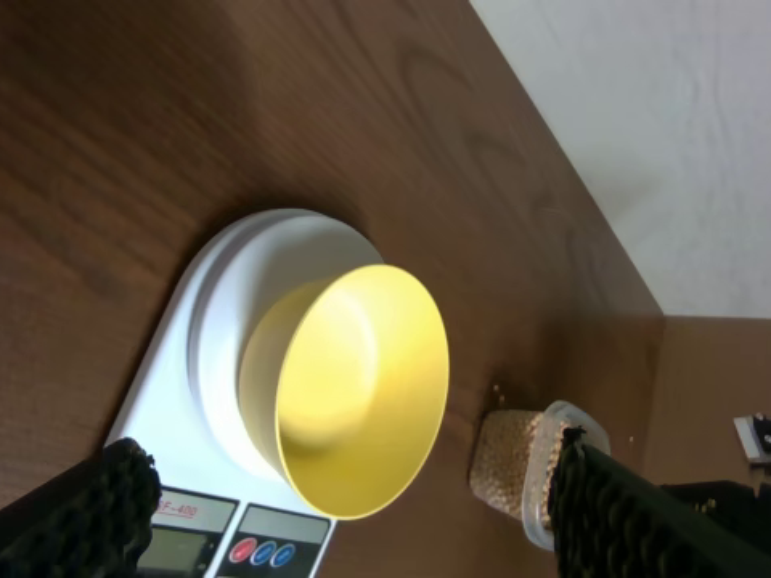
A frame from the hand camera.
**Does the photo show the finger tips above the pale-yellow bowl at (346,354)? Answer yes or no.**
No

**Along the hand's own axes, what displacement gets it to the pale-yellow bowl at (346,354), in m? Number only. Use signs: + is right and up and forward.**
[-0.007, -0.090, 0.178]

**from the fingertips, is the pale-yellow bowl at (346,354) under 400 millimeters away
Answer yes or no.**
Yes

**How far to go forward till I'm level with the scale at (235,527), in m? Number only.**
0.115

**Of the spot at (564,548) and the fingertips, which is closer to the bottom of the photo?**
The spot at (564,548)

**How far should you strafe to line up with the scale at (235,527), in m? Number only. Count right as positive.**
-0.063

